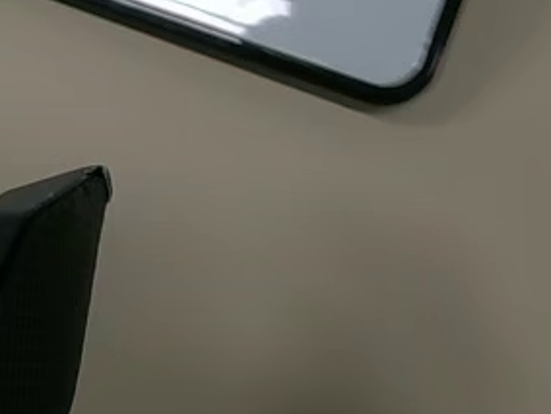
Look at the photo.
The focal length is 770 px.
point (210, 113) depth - 206 mm.
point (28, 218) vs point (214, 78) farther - Point (214, 78).
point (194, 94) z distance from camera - 209 mm.
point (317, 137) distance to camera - 204 mm.
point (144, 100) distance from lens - 207 mm.
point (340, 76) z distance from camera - 201 mm.
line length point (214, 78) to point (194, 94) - 8 mm.
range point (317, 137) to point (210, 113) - 29 mm.
